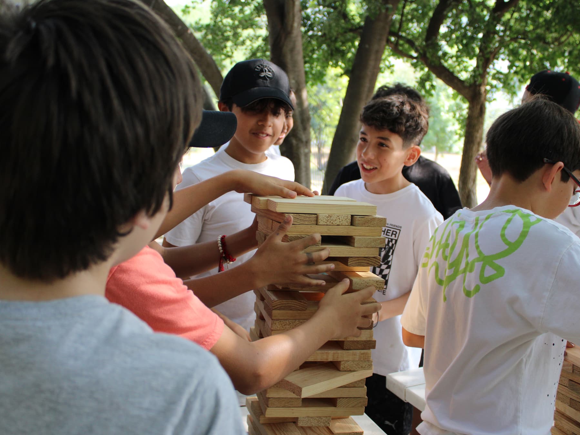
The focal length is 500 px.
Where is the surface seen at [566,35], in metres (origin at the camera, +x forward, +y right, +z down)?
(7.20, 4.02, -2.65)

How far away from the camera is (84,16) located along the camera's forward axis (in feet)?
2.59

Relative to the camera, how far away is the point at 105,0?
824 mm

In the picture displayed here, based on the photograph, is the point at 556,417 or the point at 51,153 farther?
the point at 556,417

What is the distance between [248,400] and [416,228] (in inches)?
55.6

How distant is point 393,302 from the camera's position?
2799mm

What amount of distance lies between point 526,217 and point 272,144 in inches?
69.9

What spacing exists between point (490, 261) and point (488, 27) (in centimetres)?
693

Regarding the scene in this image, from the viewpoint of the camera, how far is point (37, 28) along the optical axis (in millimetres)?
765

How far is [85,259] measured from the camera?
83 centimetres

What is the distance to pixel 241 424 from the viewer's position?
33.8 inches

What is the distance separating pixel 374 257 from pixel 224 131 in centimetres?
70

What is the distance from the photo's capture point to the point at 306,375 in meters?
1.75

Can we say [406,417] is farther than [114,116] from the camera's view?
Yes

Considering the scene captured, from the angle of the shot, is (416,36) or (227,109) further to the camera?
(416,36)

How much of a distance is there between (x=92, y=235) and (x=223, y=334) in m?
0.55

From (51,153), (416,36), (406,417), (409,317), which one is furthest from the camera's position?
(416,36)

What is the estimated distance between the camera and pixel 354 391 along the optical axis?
1.81m

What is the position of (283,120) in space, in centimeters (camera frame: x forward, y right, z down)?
(309, -4, -60)

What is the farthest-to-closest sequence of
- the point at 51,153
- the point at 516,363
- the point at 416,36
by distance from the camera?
the point at 416,36
the point at 516,363
the point at 51,153

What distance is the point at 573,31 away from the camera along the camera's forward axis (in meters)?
7.02

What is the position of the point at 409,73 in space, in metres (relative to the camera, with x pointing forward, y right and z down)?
(64.44, 15.44, -18.62)

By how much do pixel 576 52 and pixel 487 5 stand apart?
1711 millimetres
